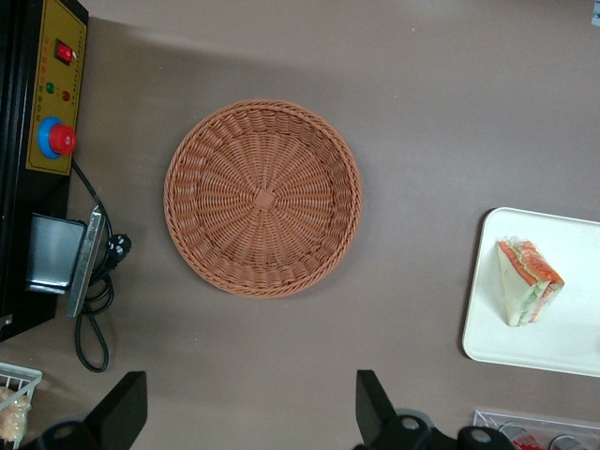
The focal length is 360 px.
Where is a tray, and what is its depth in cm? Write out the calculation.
Position in the image: (562, 352)
Opposite edges: (529, 367), (549, 215)
Size in the image = sqrt((549 - 529)^2 + (367 - 215)^2) = 153 px
Physical size: about 26.3 cm
Distance = focal length * physical size / size in the image = 360 * 26.3 / 153 = 61.9 cm
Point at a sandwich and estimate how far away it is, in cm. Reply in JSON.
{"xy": [530, 281], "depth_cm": 52.3}
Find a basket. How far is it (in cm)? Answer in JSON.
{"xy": [263, 196], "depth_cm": 56.6}
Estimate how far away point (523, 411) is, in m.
0.628
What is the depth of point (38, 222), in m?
0.497
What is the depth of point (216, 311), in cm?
59.1
